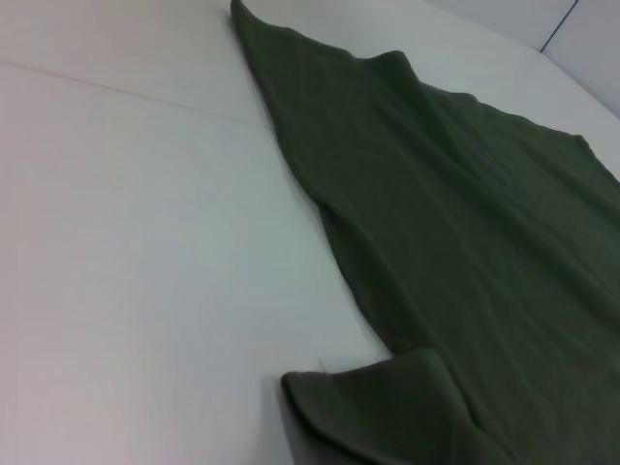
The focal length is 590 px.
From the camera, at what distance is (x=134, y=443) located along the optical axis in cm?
20.5

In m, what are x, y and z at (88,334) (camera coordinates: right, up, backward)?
(-0.082, -0.038, -0.228)

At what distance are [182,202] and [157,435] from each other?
0.448 ft

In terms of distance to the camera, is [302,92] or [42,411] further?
[302,92]

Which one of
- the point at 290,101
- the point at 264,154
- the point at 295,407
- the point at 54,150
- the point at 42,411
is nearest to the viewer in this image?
the point at 42,411

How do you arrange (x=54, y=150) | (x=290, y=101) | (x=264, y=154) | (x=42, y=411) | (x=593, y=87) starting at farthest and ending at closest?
(x=593, y=87), (x=290, y=101), (x=264, y=154), (x=54, y=150), (x=42, y=411)

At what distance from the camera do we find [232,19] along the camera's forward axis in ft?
1.820

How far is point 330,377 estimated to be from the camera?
0.268m

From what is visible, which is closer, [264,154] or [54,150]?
[54,150]

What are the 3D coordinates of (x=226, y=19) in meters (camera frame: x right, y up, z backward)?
(-0.072, 0.201, -0.549)

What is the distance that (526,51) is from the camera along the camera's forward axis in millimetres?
1145

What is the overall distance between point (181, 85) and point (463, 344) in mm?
254

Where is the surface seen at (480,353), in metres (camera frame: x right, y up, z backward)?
(0.094, -0.062, -0.317)

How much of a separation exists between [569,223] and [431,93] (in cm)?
20.3

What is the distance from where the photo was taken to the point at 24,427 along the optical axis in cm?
19.2

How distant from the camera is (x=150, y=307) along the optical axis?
0.251m

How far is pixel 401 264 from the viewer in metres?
0.354

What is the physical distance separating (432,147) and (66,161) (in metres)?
0.322

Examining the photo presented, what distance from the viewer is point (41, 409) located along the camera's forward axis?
0.199m

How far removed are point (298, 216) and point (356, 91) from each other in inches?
9.28

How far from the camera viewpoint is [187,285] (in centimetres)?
27.0

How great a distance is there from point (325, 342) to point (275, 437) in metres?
0.062

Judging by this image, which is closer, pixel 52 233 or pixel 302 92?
pixel 52 233
